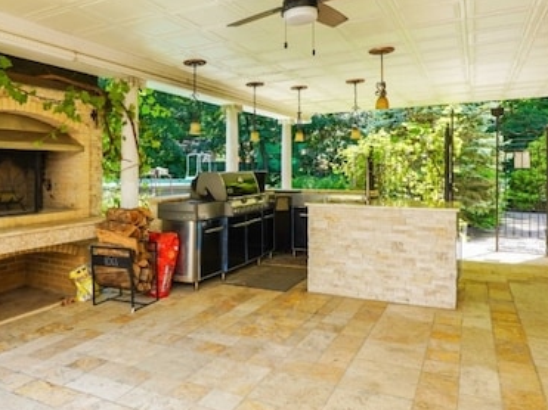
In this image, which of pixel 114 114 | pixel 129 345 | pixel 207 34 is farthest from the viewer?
pixel 114 114

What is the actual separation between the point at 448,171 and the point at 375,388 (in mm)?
4170

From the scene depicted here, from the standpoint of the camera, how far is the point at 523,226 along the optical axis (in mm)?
12805

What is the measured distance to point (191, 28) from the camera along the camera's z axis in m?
3.89

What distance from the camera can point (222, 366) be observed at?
3.15 metres

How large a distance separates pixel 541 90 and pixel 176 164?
10875mm

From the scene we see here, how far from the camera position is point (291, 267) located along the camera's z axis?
6.39m

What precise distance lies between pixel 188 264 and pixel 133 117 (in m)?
1.82

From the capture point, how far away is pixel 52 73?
4.25 metres

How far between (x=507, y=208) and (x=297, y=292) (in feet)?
37.7

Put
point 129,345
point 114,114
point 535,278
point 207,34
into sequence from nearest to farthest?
point 129,345, point 207,34, point 114,114, point 535,278

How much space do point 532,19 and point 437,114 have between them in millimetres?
9849

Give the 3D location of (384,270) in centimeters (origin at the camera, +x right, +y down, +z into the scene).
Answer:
(109, 65, 490)

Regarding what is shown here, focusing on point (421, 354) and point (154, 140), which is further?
point (154, 140)

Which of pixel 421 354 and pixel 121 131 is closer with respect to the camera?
pixel 421 354

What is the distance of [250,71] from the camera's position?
225 inches

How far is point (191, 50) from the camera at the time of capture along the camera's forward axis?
4.59 metres

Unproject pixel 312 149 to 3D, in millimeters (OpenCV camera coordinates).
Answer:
(1407, -2204, 17812)

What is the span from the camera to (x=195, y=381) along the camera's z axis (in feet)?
9.56

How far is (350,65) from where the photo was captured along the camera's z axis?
5697mm

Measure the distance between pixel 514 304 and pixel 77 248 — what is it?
4.50m

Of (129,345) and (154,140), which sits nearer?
(129,345)

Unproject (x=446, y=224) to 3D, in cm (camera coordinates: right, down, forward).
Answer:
(164, 17, 471)
